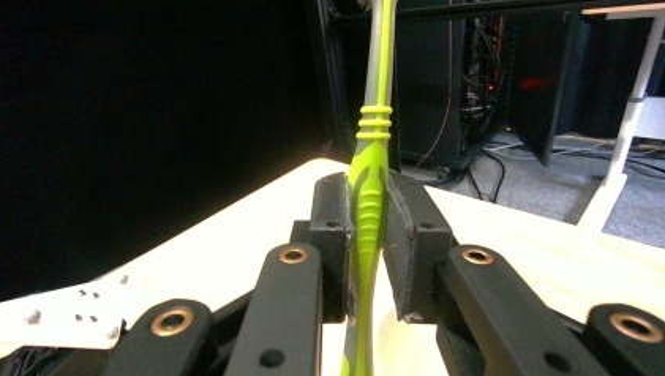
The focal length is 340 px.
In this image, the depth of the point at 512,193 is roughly 1.5 m.
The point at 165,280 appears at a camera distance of 0.4 m.
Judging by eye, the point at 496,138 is 2.0 m from the camera.
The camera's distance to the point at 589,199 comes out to 1.4 m.
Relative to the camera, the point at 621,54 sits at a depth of 1.5 m.
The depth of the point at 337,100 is 1.5 m.
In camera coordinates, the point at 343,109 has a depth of 1.5 m.
